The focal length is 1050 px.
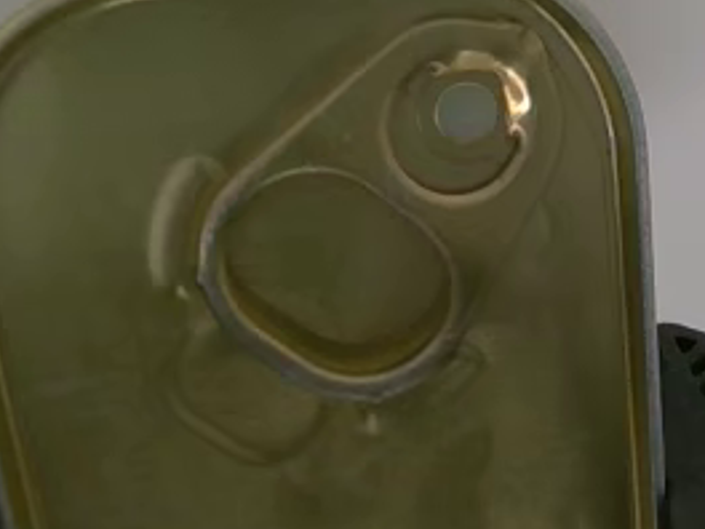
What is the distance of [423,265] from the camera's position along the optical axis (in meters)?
0.086

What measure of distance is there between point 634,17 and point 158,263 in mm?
119

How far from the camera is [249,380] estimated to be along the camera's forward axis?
0.284 ft

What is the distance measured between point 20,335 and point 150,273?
11 millimetres

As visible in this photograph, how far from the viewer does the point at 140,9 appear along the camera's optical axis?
0.083 metres

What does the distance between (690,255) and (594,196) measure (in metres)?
0.106

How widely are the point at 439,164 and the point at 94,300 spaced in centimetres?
2.9

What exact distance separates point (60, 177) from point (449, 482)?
40mm

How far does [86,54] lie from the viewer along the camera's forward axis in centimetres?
8.3

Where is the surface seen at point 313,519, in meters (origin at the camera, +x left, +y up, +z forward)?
(0.003, -0.021, 0.088)

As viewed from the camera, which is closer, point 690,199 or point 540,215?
point 540,215

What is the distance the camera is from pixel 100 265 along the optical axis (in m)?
0.085

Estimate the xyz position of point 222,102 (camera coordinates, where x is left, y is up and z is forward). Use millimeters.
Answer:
(10, 13, 84)

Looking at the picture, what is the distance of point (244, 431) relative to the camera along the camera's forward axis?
0.087 metres

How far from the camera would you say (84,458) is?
8.7 cm

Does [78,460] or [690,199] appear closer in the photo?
[78,460]

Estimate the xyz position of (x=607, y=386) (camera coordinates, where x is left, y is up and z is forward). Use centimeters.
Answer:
(-2.2, -1.0, 8.7)

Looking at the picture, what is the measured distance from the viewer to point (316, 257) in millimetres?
86

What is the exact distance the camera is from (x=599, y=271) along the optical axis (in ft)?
0.283
